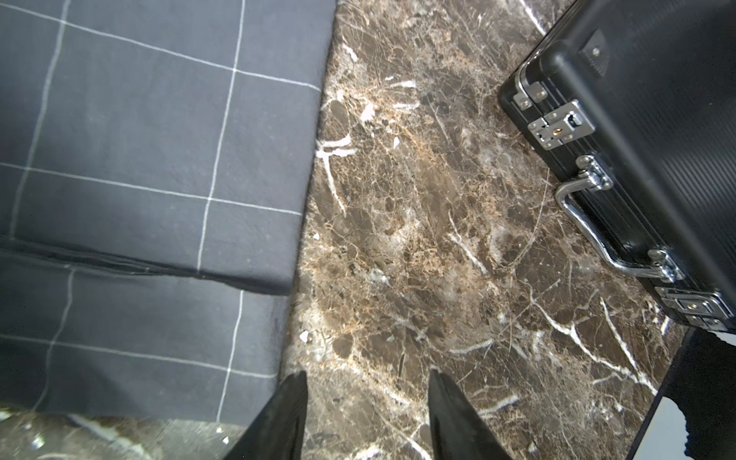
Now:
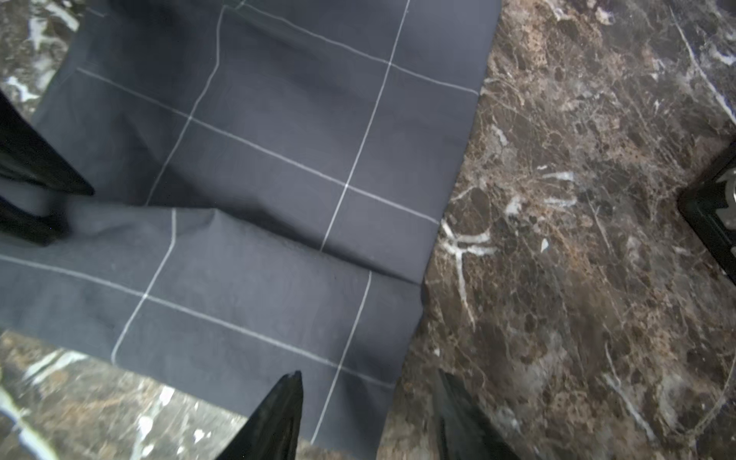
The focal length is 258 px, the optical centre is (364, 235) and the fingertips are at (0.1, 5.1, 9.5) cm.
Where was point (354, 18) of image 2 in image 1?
out of view
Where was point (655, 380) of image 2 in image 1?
[486, 232]
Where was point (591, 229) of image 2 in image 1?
[433, 125]
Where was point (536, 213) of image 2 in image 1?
[387, 117]
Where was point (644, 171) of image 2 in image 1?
[472, 75]
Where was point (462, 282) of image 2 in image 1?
[331, 179]
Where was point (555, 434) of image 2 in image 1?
[415, 281]
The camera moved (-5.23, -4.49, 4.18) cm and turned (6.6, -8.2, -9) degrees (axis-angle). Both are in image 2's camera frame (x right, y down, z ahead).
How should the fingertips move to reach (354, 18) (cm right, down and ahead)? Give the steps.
Match in image 1: out of view, so can't triangulate
Depth ≈ 16.5 cm
Right of the camera ≈ -0.6 cm
Down from the camera ≈ -13.0 cm
Offset = (right, down, depth) − fingertips = (-0.6, -13.0, 16.5) − (0.1, 5.1, 9.5) = (-0.7, -18.1, 7.0) cm
Would the fingertips close on that exact spot? no
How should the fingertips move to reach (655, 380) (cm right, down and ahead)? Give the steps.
Match in image 1: (486, 232)
Lens distortion: small
Corrected for the turn = (486, 232) rotated by (-6.6, 8.2, 9) degrees = (533, 287)
Parallax in x = 533 − 655 = -122 px
Pixels from centre = 533 − 364 = 169 px
Depth = (focal length × move right − pixels from centre × move ahead) ÷ parallax = (258 × (-5.23) − 169 × 4.18) ÷ (-122) = (-1349.34 − 706.42) ÷ (-122) = -2055.76 ÷ (-122) = 16.9 cm
Right of the camera ≈ 19.2 cm
Down from the camera ≈ 8.9 cm
Offset = (right, down, depth) − fingertips = (19.2, 8.9, 16.9) − (0.1, 5.1, 9.5) = (19.1, 3.8, 7.4) cm
Would the fingertips close on that exact spot? no
